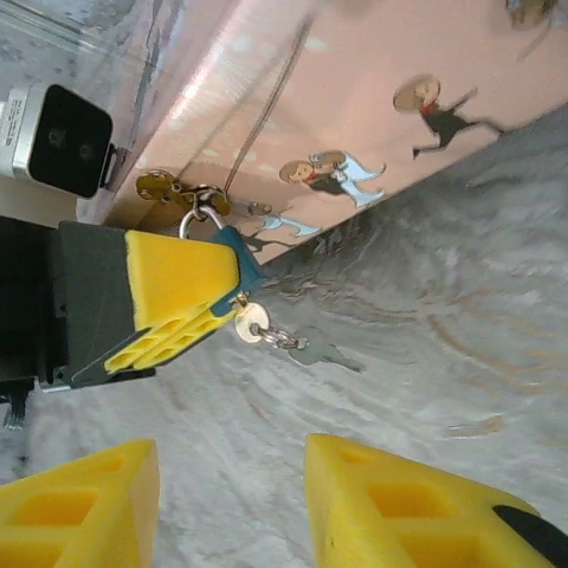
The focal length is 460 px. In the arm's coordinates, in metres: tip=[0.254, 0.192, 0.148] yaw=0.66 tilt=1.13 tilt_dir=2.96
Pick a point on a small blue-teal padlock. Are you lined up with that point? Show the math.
Small blue-teal padlock: pixel (250, 271)
Where the gripper would land if it went straight down: (531, 438)
Error right in the picture ≈ -0.042 m
Error up in the picture ≈ 0.058 m
Picture right, in the arm's axes = (cos(yaw), sin(yaw)) = (cos(0.66), sin(0.66)) = (0.790, 0.613)
Picture up, in the arm's axes = (-sin(yaw), cos(yaw)) = (-0.613, 0.790)
Move = error right · picture right + error up · picture up = -0.042 · (0.790, 0.613) + 0.058 · (-0.613, 0.790) = (-0.069, 0.020) m
Goal = tip + move = (0.254, 0.192) + (-0.069, 0.020) = (0.185, 0.212) m
Length of the move = √((-0.069)² + 0.020²) = 0.072 m
Lined up (within 0.02 m)? 0.072 ≥ 0.02, so no
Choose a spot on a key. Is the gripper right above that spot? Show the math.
Key: pixel (315, 349)
Where the gripper would land if it went straight down: (531, 438)
Error right in the picture ≈ -0.103 m
Error up in the picture ≈ 0.045 m
Picture right, in the arm's axes = (cos(yaw), sin(yaw)) = (cos(0.66), sin(0.66)) = (0.790, 0.613)
Picture up, in the arm's axes = (-sin(yaw), cos(yaw)) = (-0.613, 0.790)
Move = error right · picture right + error up · picture up = -0.103 · (0.790, 0.613) + 0.045 · (-0.613, 0.790) = (-0.109, -0.028) m
Goal = tip + move = (0.254, 0.192) + (-0.109, -0.028) = (0.145, 0.164) m
Length of the move = √((-0.109)² + (-0.028)²) = 0.113 m
Lined up (within 0.02 m)? 0.113 ≥ 0.02, so no
